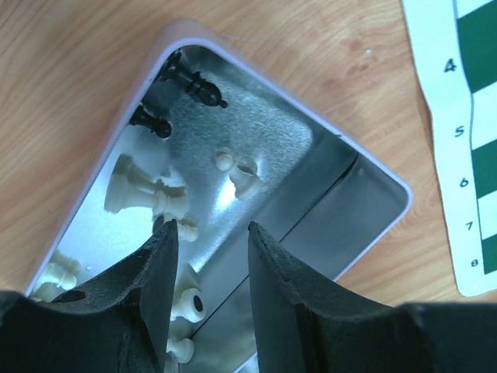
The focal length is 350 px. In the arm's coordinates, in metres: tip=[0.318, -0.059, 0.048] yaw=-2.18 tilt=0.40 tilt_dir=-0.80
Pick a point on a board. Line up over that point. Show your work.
Board: at (479, 31)
Spot straight below the gripper: (207, 186)
Gap right in the picture ≈ 0.123 m
Gap up in the picture ≈ 0.077 m
Picture right, in the arm's axes = (cos(yaw), sin(yaw)) = (cos(-2.18), sin(-2.18)) = (-0.572, -0.820)
Picture up, in the arm's axes = (-sin(yaw), cos(yaw)) = (0.820, -0.572)
Move = gap right · picture right + gap up · picture up = 0.123 · (-0.572, -0.820) + 0.077 · (0.820, -0.572) = (-0.007, -0.145) m
New position = tip + move = (0.318, -0.059) + (-0.007, -0.145) = (0.311, -0.204) m
Length of the move = √((-0.007)² + (-0.145)²) = 0.145 m
Lined up before moving (within 0.02 m)? 0.145 ≥ 0.02, so no
